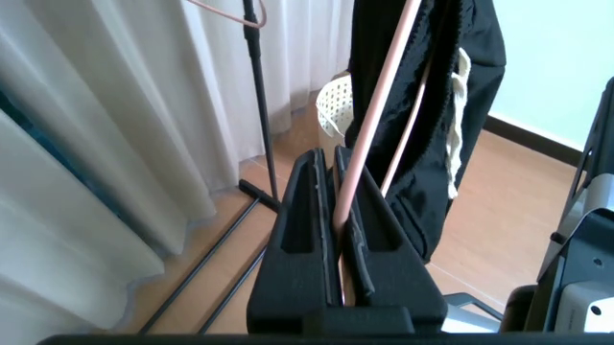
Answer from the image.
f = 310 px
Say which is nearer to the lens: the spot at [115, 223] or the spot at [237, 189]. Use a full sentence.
Weighing the spot at [115, 223] against the spot at [237, 189] for camera distance, the nearer is the spot at [115, 223].
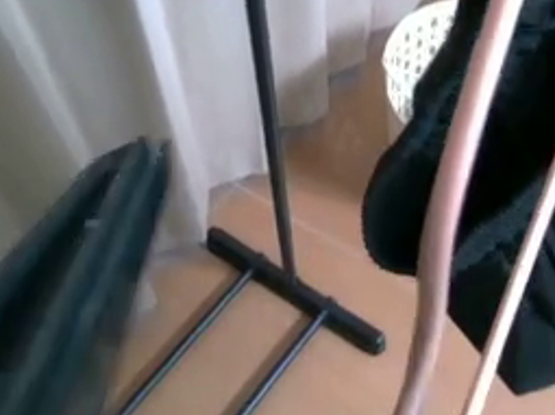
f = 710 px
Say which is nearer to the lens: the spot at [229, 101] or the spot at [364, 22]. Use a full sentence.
Weighing the spot at [229, 101] against the spot at [364, 22] for camera distance, the nearer is the spot at [229, 101].
